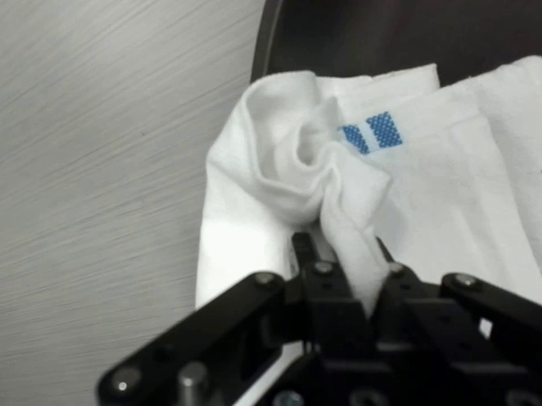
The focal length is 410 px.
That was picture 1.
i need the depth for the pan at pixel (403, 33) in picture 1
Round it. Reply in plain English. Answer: It's 19 cm away.
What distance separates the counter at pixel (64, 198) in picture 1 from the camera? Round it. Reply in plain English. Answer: Depth: 30 cm.
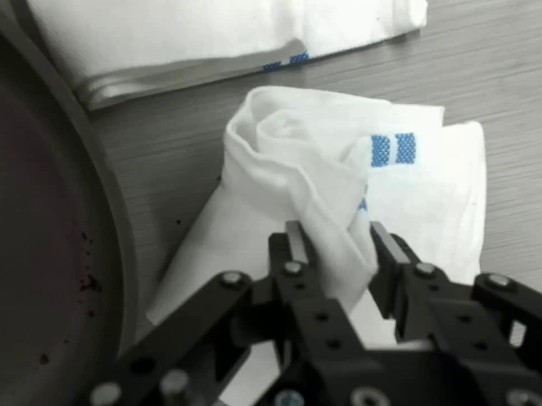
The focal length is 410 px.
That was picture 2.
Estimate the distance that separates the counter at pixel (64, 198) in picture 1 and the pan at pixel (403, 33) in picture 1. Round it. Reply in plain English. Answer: 25 cm or so.
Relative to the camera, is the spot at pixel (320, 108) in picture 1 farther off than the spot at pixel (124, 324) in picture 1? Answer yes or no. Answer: no
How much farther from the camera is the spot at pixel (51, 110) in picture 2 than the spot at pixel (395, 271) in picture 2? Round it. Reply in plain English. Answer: 7 cm.
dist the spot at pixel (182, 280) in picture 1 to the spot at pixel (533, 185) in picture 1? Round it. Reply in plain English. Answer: Around 21 cm, point to point.
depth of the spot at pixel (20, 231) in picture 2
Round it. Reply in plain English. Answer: Roughly 23 cm from the viewpoint.
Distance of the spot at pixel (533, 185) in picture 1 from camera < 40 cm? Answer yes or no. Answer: yes
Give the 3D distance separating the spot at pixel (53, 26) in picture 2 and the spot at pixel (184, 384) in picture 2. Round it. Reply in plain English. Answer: Best guess: 18 cm.
